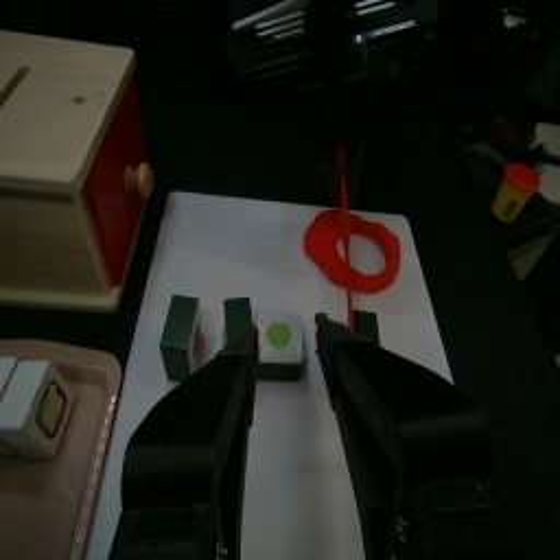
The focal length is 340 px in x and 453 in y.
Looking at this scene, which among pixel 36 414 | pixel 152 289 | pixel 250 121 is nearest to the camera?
pixel 36 414

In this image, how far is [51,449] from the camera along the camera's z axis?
22.9 centimetres

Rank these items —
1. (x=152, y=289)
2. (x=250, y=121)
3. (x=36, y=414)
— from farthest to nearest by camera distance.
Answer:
(x=250, y=121)
(x=152, y=289)
(x=36, y=414)

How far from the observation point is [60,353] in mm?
265

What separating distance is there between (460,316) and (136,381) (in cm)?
29.6

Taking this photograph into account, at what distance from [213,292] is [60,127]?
150mm

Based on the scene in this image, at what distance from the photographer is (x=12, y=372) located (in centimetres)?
22.4

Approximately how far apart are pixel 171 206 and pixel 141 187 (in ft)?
0.180

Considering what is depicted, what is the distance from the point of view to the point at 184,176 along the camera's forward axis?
1.275 ft

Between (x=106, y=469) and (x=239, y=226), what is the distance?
0.201m

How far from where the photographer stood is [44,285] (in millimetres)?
285

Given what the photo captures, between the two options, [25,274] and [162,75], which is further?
[162,75]

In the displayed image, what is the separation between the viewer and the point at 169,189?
1.231 feet

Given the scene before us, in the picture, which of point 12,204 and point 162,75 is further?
point 162,75

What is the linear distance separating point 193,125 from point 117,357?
25.6 centimetres

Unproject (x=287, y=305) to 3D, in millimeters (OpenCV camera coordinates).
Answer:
(6, 16, 315)

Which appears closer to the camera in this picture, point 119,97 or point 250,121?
point 119,97

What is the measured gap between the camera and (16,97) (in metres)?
0.263

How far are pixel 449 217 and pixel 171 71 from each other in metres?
0.412

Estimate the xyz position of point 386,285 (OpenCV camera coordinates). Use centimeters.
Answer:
(10.1, 0.3, 33.0)

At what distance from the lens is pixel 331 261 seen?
1.095 ft

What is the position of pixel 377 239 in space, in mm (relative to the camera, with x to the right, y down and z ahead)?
(101, -33, 360)

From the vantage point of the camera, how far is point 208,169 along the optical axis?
399 millimetres
